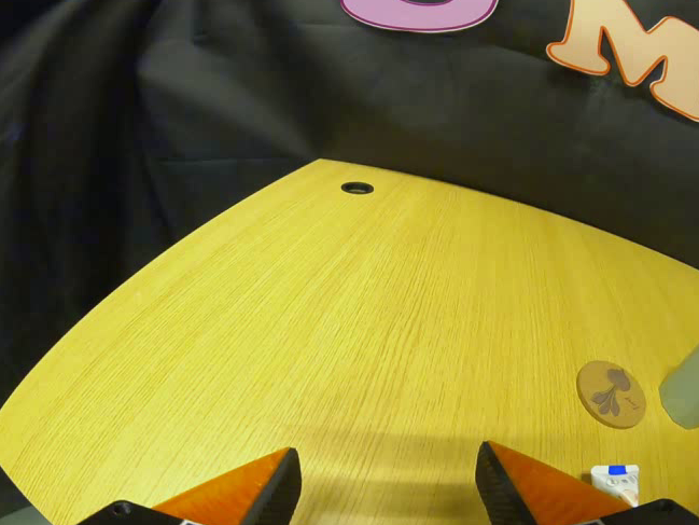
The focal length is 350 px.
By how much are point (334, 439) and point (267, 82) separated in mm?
670

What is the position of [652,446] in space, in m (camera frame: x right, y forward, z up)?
(0.261, 0.169, -0.172)

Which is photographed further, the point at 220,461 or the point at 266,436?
the point at 266,436

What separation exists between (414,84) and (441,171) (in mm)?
201

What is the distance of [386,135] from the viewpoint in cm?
61.9

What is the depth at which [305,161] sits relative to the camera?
2.230ft

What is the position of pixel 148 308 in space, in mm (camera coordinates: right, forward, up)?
(-194, 288, -42)

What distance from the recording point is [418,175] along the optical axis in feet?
2.143

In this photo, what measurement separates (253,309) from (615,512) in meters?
0.298

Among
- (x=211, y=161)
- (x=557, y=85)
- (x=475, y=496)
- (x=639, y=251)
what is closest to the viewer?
(x=475, y=496)

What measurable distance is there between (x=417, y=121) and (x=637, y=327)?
524mm

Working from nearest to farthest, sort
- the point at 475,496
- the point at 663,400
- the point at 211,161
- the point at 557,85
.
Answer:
the point at 475,496
the point at 663,400
the point at 557,85
the point at 211,161

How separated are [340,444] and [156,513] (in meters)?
0.151

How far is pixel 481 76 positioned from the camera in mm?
487

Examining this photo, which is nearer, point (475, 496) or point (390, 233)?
point (475, 496)

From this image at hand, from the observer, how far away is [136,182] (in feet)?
2.023

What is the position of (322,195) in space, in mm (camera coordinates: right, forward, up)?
(-43, 527, 118)

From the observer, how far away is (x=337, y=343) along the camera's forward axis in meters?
0.272

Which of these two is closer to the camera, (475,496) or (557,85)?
(475,496)

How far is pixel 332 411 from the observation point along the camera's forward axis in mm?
216

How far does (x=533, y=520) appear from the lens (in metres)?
0.062

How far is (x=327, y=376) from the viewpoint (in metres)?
0.242

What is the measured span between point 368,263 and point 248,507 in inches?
12.22
